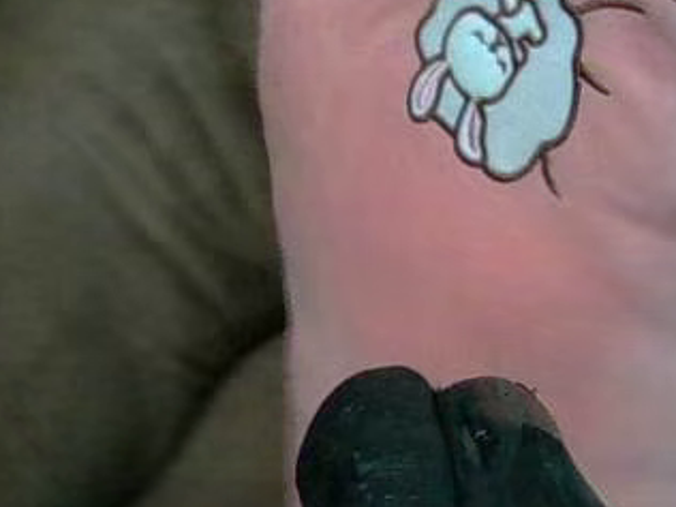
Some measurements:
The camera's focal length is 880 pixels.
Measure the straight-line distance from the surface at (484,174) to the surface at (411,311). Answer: 7.0 cm or so.
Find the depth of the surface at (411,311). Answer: The surface at (411,311) sits about 39.1 cm away.
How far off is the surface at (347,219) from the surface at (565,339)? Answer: Close to 11.4 cm.
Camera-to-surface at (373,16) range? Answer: About 39.5 cm from the camera.
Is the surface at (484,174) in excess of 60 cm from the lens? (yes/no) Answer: no
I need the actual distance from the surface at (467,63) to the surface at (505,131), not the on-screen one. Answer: About 3.3 cm.
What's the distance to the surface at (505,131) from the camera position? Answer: About 35.9 cm from the camera.
